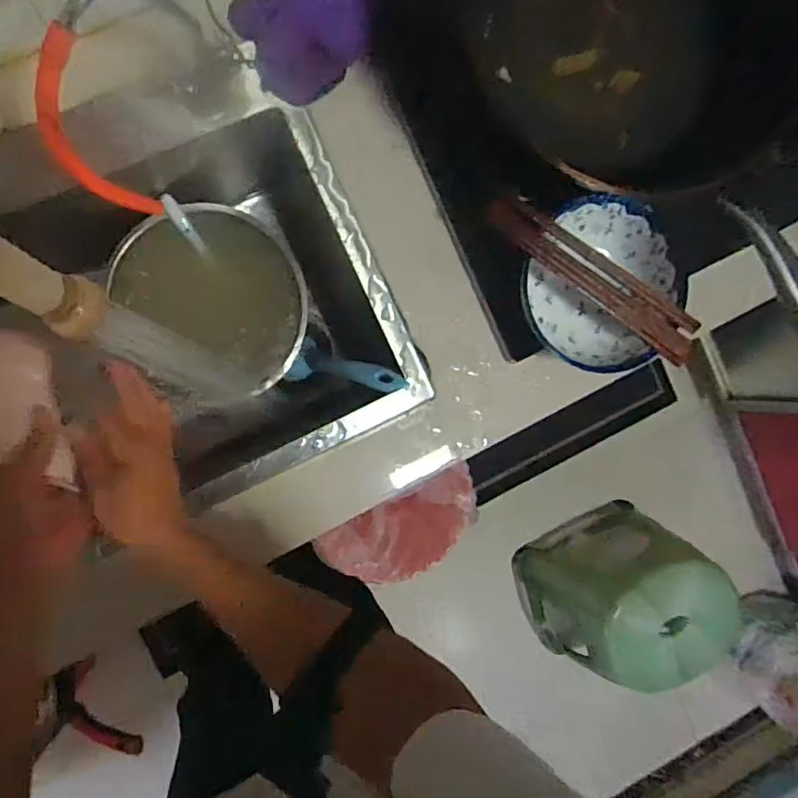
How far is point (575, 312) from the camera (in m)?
0.56
